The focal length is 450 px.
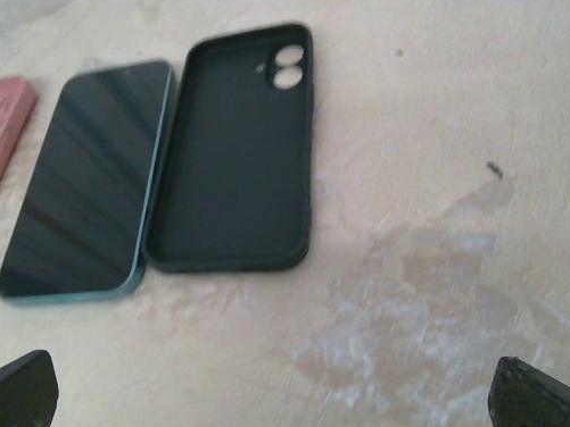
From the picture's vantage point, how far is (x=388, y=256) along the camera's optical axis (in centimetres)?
18.1

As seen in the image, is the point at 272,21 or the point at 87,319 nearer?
the point at 87,319

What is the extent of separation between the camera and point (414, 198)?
193mm

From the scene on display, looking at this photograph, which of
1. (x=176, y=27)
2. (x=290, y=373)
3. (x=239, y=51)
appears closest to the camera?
(x=290, y=373)

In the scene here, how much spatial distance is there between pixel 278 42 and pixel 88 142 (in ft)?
0.399

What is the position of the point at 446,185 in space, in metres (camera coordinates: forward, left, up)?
(0.194, -0.069, 0.012)

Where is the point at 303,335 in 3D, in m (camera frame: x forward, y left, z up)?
(0.170, -0.007, -0.047)

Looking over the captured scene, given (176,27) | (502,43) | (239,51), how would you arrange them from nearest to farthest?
(502,43) → (239,51) → (176,27)

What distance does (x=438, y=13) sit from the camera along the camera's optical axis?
255 mm

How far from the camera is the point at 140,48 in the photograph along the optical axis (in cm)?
29.1

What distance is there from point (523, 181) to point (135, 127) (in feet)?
0.614

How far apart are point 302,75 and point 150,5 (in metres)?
0.145

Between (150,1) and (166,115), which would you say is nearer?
(166,115)

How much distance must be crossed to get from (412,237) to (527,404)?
0.106m

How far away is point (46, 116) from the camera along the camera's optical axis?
10.65 inches

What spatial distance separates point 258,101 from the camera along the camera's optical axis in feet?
0.785

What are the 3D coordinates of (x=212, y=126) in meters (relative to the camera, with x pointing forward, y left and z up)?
(0.236, 0.038, 0.046)

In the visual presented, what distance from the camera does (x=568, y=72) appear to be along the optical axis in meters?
0.216

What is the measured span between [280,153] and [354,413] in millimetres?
120

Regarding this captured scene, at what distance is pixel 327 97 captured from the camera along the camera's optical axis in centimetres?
23.6

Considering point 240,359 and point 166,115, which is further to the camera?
point 166,115

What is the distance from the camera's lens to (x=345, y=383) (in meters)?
0.158

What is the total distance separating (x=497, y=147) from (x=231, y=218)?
0.122 m
